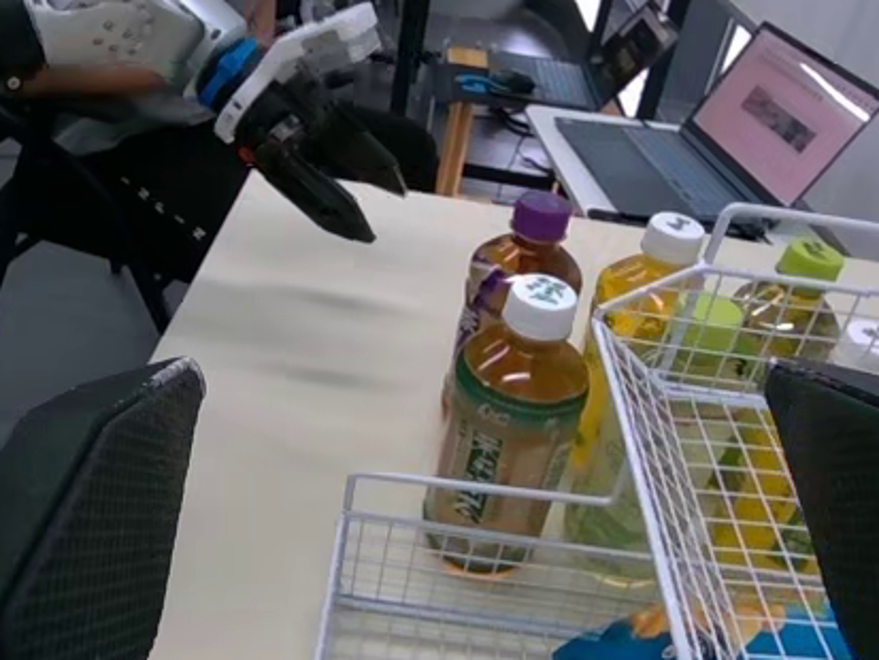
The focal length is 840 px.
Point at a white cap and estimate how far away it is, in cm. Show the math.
Location: (541, 303)
Endpoints: (508, 299), (574, 316)
Apparent size = √((574 - 508)² + (316 - 299)²) = 68 px
True size ≈ 2.9 cm
Distance = focal length · true size / apparent size = 840 · 2.9 / 68 = 35.8 cm
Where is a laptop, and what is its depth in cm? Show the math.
Location: (784, 111)
Endpoints: (607, 193), (857, 78)
Apparent size = √((857 - 607)² + (193 - 78)²) = 275 px
True size ≈ 36.8 cm
Distance = focal length · true size / apparent size = 840 · 36.8 / 275 = 112.4 cm
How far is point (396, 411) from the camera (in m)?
0.50
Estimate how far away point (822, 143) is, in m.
1.14
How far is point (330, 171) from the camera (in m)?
0.52
